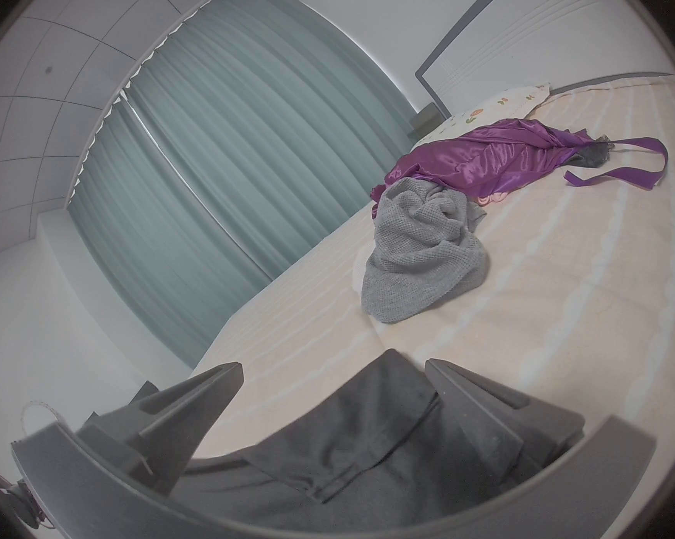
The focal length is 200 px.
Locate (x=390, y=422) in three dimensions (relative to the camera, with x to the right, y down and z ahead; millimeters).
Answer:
(41, 114, 126)

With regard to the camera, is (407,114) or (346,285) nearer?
(346,285)

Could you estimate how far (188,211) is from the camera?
1.31 metres

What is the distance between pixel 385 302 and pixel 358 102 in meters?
1.56

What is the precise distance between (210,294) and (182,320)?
1.713ft

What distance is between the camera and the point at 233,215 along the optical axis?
1361 millimetres

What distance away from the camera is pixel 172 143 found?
3.658 ft

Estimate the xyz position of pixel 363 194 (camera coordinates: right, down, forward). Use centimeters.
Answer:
(18.8, -53.6, 137.4)

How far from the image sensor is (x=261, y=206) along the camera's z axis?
135.5 cm

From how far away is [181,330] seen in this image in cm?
167.8

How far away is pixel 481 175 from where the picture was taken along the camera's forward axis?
0.26 metres

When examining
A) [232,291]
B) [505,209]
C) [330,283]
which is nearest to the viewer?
[505,209]

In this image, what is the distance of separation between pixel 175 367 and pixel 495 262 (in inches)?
107.37

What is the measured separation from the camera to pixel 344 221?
1430 mm

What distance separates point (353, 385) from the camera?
0.588 ft

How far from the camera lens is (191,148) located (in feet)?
3.79

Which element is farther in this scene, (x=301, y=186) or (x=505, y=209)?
(x=301, y=186)

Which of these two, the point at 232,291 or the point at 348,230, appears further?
the point at 232,291

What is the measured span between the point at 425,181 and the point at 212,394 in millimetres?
319

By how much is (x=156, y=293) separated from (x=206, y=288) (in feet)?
2.13

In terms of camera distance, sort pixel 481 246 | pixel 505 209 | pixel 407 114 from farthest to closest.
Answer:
pixel 407 114, pixel 505 209, pixel 481 246

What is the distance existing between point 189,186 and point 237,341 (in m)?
1.34

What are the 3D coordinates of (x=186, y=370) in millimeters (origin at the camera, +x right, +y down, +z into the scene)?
(-1722, 1173, 1802)
